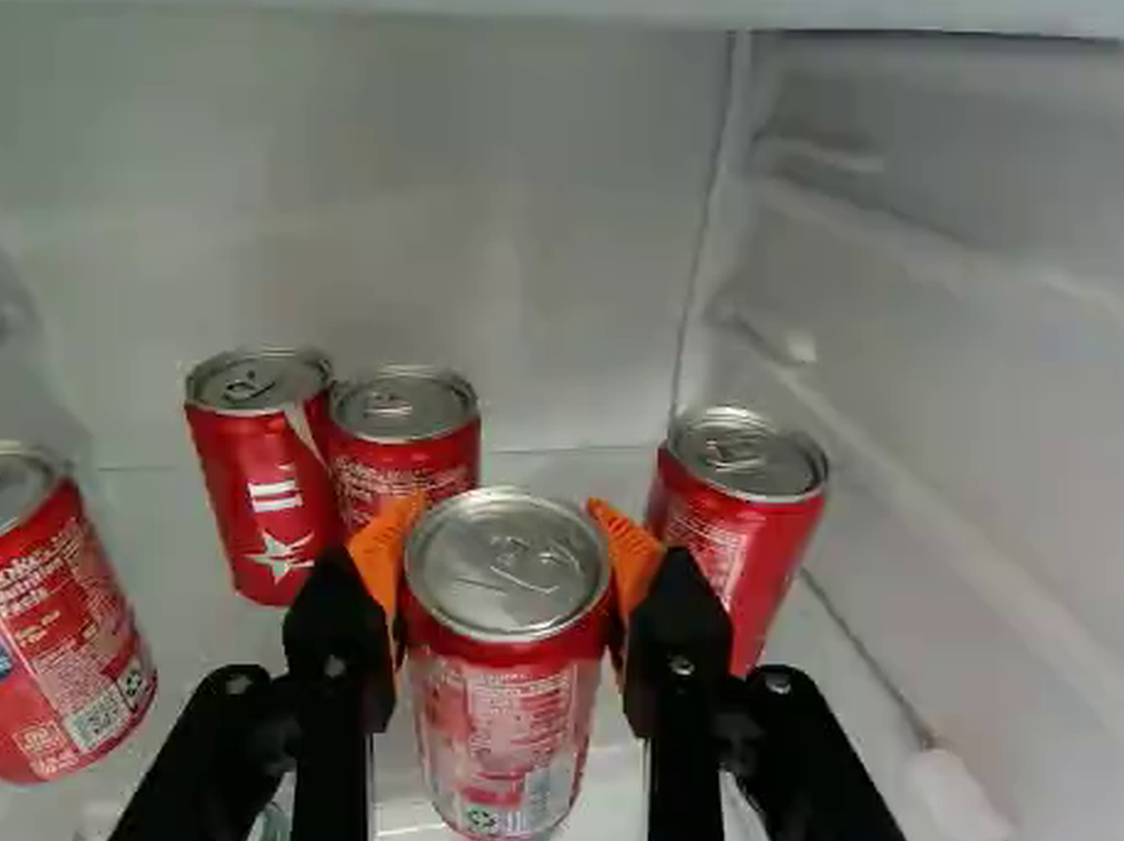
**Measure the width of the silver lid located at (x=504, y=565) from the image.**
5.2 centimeters

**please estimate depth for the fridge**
24.1 centimeters

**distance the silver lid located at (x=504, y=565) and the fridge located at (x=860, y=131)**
23.3 centimeters

